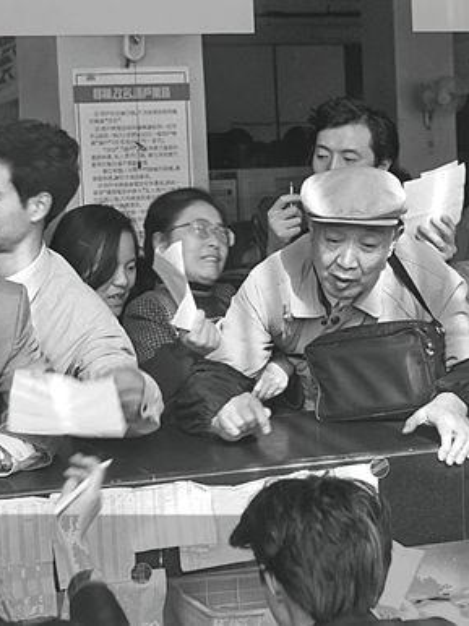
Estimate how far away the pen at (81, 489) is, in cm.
155.6
